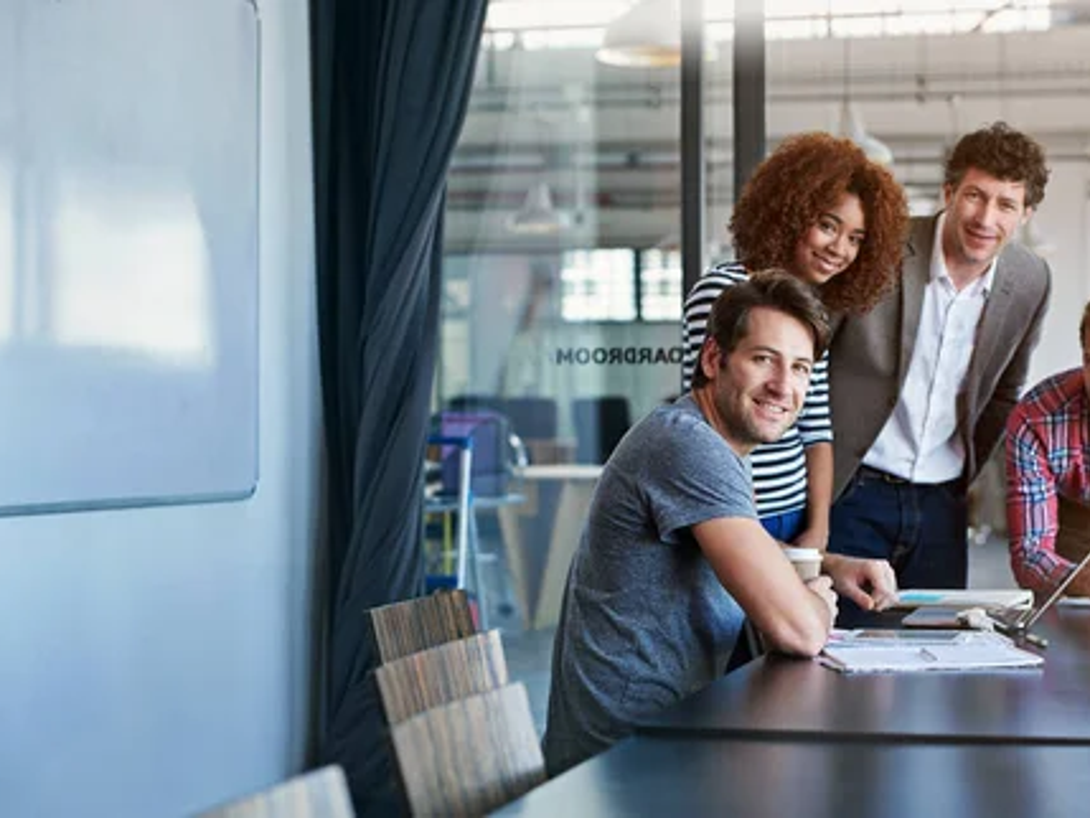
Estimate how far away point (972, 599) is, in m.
3.486
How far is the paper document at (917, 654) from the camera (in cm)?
278.1
